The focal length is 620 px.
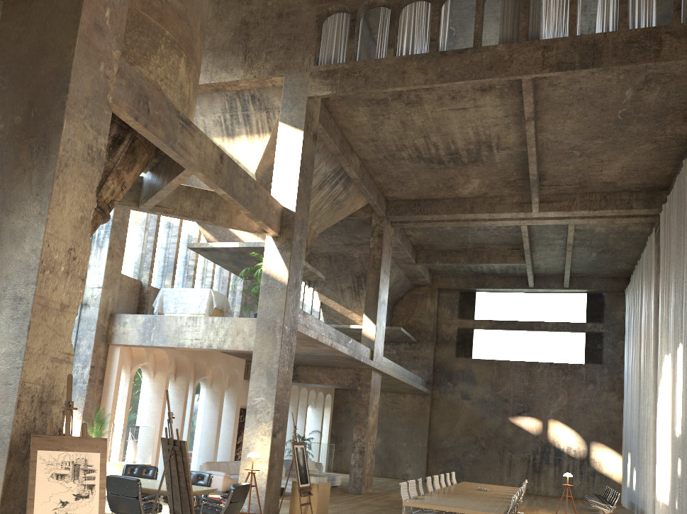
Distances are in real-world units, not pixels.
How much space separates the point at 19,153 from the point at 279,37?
9.18 m

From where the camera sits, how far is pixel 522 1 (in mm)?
12859

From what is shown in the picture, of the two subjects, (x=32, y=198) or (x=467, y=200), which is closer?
(x=32, y=198)

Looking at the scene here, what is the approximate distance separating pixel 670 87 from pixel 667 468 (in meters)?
8.68

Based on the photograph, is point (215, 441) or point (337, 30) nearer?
point (337, 30)

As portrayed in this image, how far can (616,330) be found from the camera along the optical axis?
2609cm

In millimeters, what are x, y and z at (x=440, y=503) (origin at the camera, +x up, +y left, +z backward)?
(-4220, -1678, -10293)

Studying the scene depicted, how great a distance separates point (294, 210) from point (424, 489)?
13.8 m

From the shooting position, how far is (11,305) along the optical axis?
5.83m

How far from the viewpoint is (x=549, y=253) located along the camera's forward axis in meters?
24.3

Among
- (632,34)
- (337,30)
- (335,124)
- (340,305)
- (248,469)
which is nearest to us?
(248,469)

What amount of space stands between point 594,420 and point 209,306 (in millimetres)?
18247

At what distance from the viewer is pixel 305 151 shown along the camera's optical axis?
13.6 metres

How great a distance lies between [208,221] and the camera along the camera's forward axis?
1257 centimetres

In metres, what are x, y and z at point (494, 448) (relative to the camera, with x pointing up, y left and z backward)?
(-8.23, -6.53, -26.12)

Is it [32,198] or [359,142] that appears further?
[359,142]

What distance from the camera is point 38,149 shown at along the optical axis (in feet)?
20.5

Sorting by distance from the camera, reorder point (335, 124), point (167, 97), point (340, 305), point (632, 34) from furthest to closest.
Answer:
point (340, 305), point (335, 124), point (632, 34), point (167, 97)

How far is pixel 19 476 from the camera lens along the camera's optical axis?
5.46 metres

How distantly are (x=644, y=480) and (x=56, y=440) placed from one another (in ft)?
57.3

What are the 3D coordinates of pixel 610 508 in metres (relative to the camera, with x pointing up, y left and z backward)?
(-7.17, -7.66, -17.12)

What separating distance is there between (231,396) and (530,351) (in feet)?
132

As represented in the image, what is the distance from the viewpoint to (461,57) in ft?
42.4
